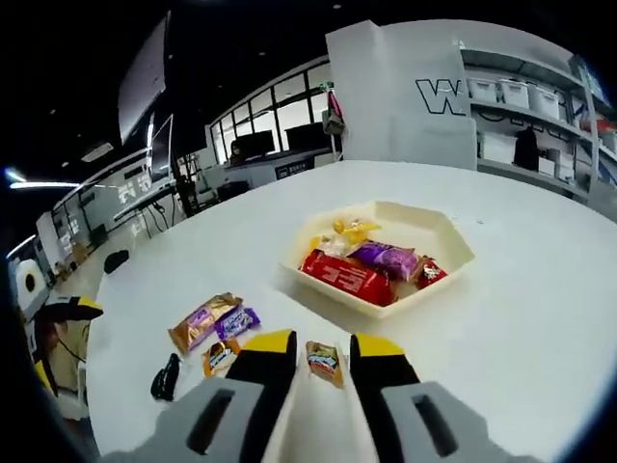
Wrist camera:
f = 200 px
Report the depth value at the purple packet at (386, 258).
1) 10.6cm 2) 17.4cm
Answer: 2) 17.4cm
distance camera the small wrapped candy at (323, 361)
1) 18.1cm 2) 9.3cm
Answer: 2) 9.3cm
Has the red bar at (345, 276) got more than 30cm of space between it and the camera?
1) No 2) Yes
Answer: 1) No
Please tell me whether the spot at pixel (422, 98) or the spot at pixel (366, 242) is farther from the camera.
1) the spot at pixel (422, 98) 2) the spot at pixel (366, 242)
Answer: 1) the spot at pixel (422, 98)
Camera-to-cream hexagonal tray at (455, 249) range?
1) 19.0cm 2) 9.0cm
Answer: 1) 19.0cm
